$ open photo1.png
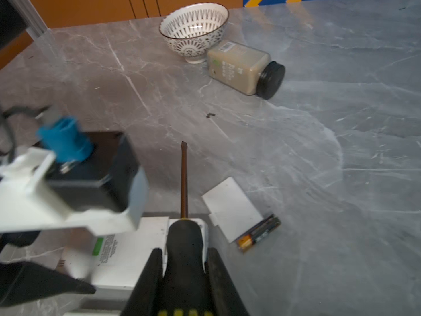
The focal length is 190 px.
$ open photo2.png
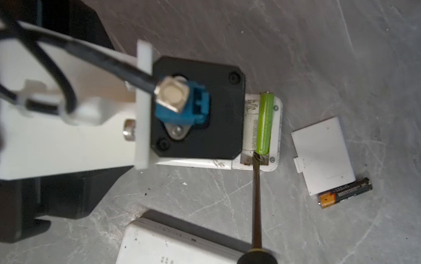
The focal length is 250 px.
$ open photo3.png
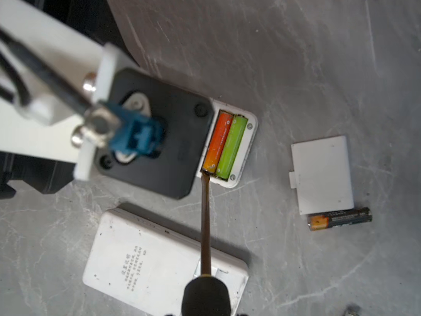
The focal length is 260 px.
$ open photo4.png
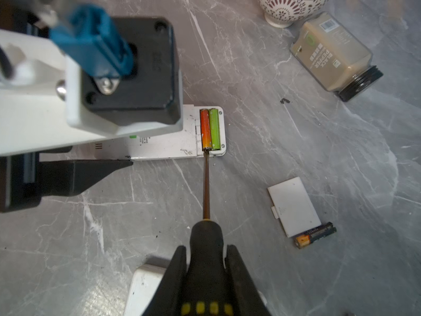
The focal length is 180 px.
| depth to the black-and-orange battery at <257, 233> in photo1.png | 18.0 centimetres |
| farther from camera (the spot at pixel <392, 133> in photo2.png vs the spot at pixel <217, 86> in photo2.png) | the spot at pixel <392, 133> in photo2.png |
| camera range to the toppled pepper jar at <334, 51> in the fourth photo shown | 20.9 centimetres |
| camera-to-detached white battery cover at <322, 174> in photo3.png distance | 19.3 centimetres |
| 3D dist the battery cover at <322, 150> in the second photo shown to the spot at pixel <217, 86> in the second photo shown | 13.1 centimetres |
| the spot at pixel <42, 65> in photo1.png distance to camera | 40.7 centimetres |
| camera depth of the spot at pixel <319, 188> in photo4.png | 20.5 centimetres |
